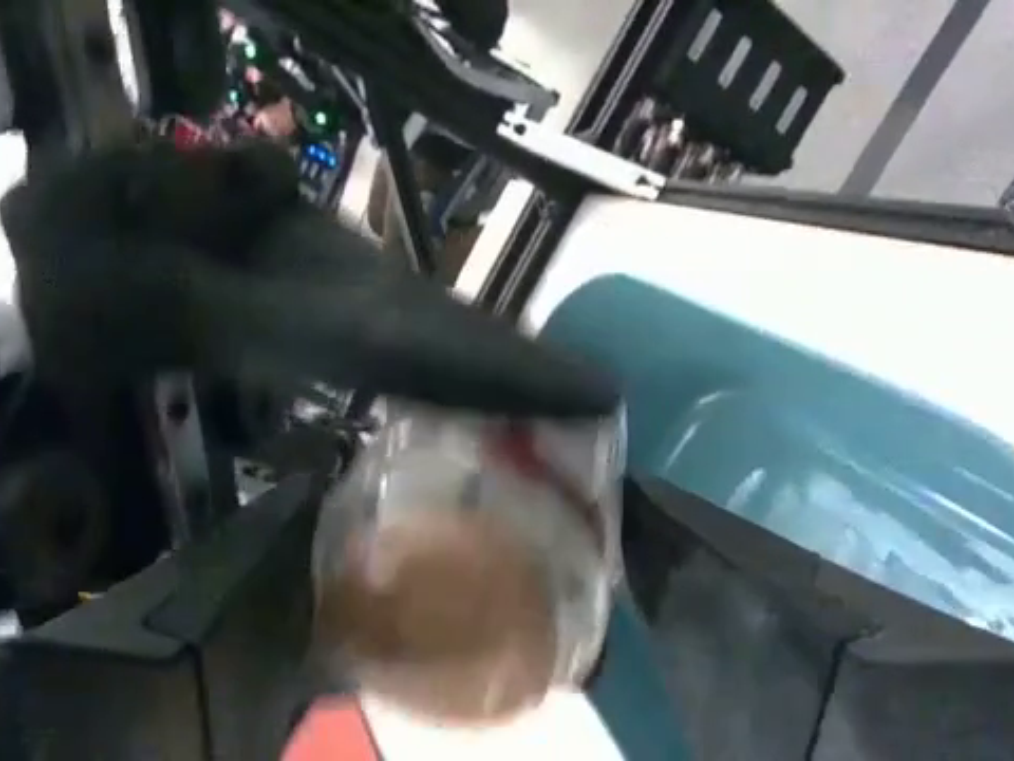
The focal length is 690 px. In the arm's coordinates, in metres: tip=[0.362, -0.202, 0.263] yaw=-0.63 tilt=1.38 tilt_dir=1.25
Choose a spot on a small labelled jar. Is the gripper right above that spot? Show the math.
Small labelled jar: pixel (465, 542)
Going straight down, the gripper lands at: (479, 506)
Error right in the picture: about 0.008 m (measured in the arm's xy plane; from this camera angle, the point appears left of the landing spot)
Error up in the picture: about -0.016 m
Picture right, in the arm's axes = (cos(yaw), sin(yaw)) = (cos(-0.63), sin(-0.63)) = (0.808, -0.589)
Picture up, in the arm's axes = (-sin(yaw), cos(yaw)) = (0.589, 0.808)
Move = error right * picture right + error up * picture up = 0.008 * (0.808, -0.589) + (-0.016) * (0.589, 0.808) = (-0.003, -0.018) m
Goal = tip + move = (0.362, -0.202) + (-0.003, -0.018) = (0.359, -0.220) m
Length of the move = sqrt((-0.003)^2 + (-0.018)^2) = 0.018 m
Lined up (within 0.02 m)? 0.018 < 0.02, so yes
